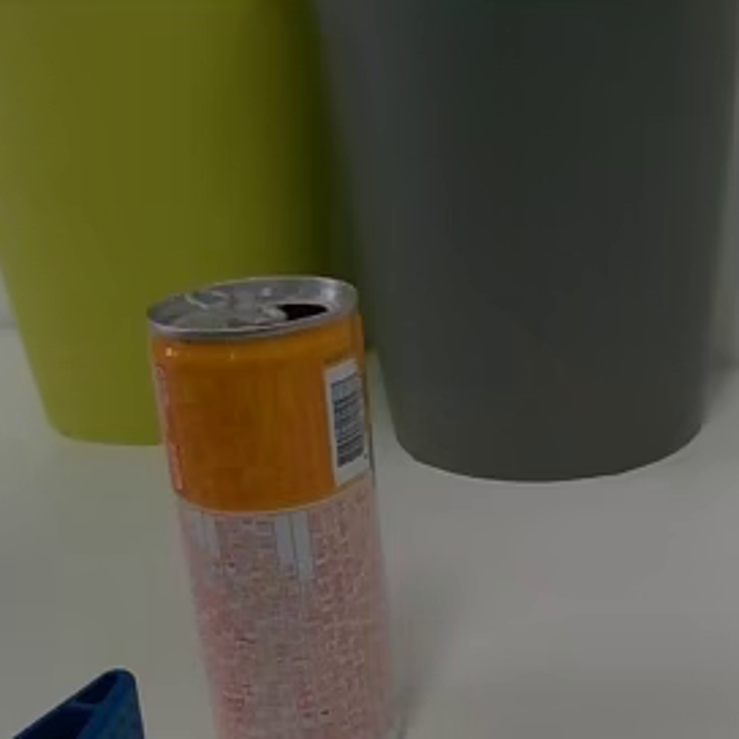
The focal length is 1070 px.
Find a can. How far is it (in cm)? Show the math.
Position in the image: (264, 419)
Opposite edges: (187, 549), (375, 523)
Apparent size = √((375 - 187)² + (549 - 523)²) = 190 px
Real size ≈ 4.7 cm
Depth = focal length × real size / apparent size = 1070 × 4.7 / 190 = 26.5 cm
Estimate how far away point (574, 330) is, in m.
0.454
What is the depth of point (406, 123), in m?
0.427
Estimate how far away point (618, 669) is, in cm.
34.6
